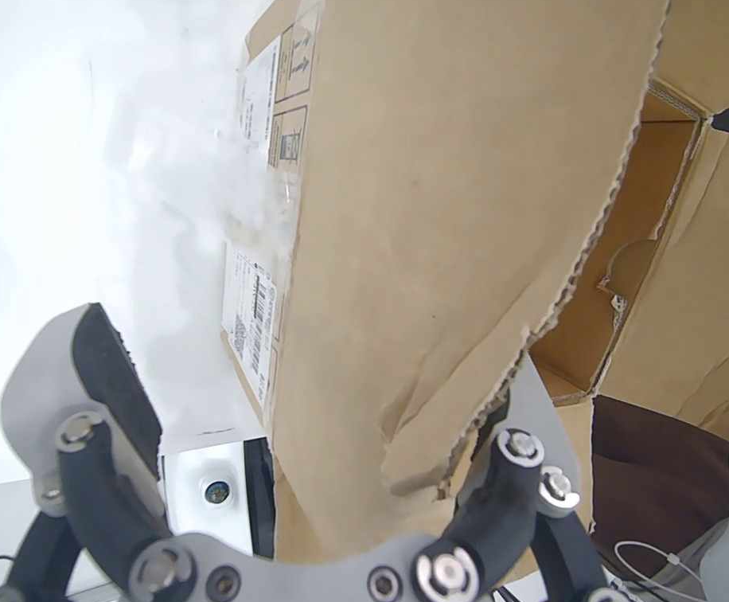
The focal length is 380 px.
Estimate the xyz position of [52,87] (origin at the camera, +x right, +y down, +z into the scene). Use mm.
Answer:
(-206, -144, 223)

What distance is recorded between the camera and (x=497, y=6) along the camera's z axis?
0.265 ft

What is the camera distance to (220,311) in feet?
1.066

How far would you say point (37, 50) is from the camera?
21.2 centimetres

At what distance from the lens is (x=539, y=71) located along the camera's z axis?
0.075 m

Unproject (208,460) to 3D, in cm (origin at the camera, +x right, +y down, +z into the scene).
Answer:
(-28.7, 29.6, 65.7)

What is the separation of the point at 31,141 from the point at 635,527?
1042 millimetres

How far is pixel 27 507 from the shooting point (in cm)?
80.3

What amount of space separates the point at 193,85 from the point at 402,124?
0.786ft

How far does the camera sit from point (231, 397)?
35.7cm

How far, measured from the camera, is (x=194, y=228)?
0.295 m

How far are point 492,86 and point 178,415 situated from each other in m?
0.357

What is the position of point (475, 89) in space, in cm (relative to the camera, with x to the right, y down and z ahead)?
(2.3, -4.4, 8.4)

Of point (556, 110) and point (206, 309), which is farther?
point (206, 309)

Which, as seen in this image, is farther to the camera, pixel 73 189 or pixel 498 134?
pixel 73 189

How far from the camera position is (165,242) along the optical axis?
11.31 inches

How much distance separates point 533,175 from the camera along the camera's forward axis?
0.251 ft

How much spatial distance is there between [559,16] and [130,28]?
0.287 m

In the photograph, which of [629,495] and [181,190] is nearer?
[181,190]

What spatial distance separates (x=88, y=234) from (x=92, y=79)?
0.350 ft

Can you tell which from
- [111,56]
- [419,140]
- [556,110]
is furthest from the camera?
[111,56]

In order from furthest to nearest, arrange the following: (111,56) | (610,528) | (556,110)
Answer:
(610,528), (111,56), (556,110)

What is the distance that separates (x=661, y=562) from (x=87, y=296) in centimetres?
96.0
